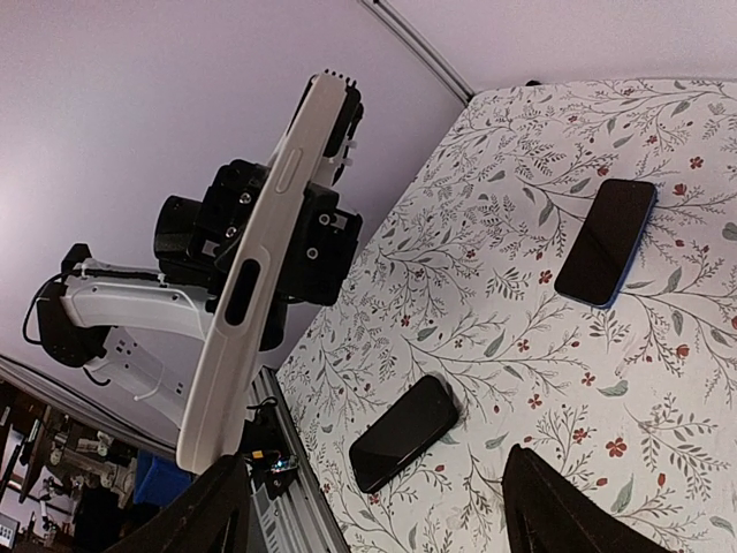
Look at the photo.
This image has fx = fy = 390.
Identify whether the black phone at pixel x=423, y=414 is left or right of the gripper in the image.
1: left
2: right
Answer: 2
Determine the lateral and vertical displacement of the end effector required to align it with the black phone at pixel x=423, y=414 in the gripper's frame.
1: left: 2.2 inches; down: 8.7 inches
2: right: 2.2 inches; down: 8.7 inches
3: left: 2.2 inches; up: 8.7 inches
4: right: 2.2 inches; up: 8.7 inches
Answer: 2
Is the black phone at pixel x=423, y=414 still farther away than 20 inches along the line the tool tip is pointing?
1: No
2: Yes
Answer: 1
